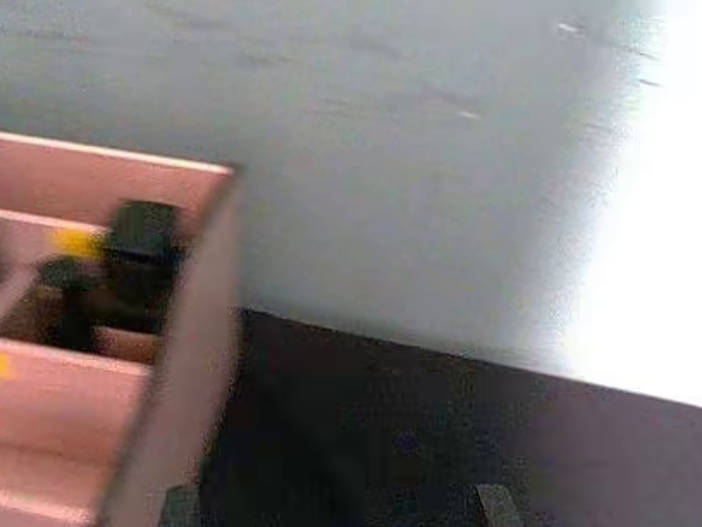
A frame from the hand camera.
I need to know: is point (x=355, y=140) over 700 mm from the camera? no
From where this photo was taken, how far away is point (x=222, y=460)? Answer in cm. 34.5 cm
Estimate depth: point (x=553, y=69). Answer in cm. 35.4 cm
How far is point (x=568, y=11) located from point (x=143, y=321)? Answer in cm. 24.7 cm
